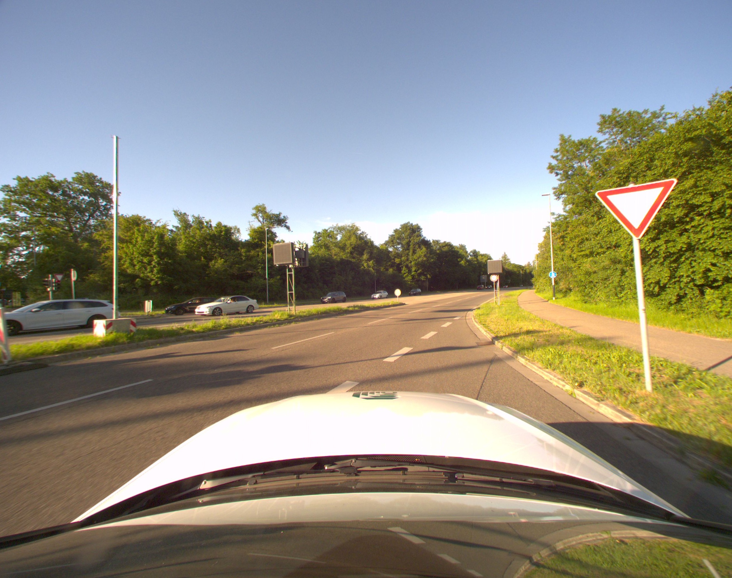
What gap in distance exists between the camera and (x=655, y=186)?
12.1ft

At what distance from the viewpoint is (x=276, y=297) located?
3943 centimetres

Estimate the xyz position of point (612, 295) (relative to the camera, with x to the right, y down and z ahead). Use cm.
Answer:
(1254, 41, 1420)

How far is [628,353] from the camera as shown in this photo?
17.2ft

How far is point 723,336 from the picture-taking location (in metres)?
6.73

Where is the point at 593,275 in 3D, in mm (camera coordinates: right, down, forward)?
(13938, -740, 17152)

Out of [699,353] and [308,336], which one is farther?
[308,336]

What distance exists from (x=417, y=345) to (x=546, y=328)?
507cm

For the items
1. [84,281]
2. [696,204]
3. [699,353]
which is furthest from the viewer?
[84,281]

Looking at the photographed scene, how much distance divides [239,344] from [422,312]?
11.9m

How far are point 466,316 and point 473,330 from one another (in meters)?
4.96

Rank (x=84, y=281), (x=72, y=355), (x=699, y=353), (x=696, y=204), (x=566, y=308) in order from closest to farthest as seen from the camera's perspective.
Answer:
(x=699, y=353)
(x=72, y=355)
(x=696, y=204)
(x=566, y=308)
(x=84, y=281)

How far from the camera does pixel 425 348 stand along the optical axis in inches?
284

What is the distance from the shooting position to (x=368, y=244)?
62.2 metres

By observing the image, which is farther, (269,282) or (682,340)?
(269,282)

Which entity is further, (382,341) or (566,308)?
(566,308)

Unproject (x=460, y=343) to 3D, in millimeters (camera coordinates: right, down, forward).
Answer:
(2530, 1564, 7726)

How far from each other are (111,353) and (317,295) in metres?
40.1

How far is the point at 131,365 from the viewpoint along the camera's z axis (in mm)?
5855

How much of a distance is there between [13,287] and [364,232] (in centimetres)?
5415

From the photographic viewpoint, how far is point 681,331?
757 cm

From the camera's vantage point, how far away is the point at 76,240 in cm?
3977

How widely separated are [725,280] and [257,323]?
17.5 m
